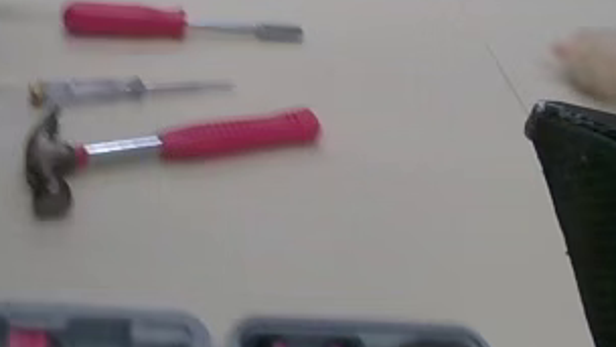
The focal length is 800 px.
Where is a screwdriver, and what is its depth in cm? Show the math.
Pixel: (112, 19)
Opposite edges: (63, 17), (298, 27)
Size in pixels = sqrt((298 - 63)^2 + (27 - 17)^2) = 235 px
True size ≈ 17.3 cm
Depth = focal length * true size / size in pixels = 800 * 17.3 / 235 = 58.9 cm
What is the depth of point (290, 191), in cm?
45.6
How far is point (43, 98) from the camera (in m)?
0.503
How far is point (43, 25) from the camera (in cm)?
57.5
